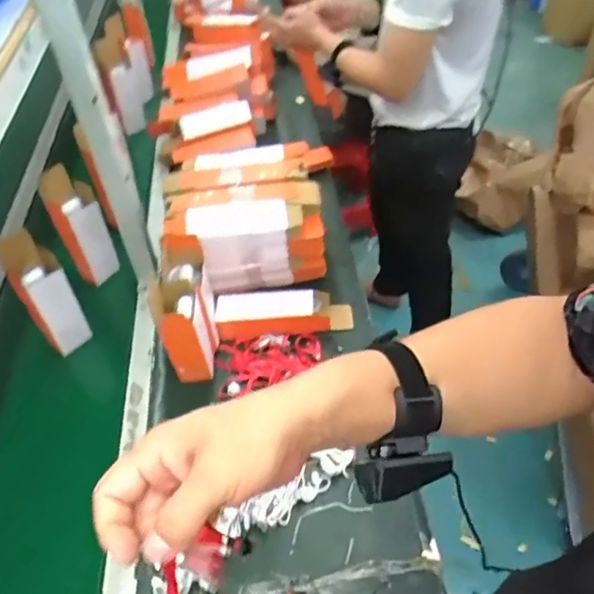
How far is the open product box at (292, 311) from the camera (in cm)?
102.5
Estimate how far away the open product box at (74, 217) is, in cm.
113.4
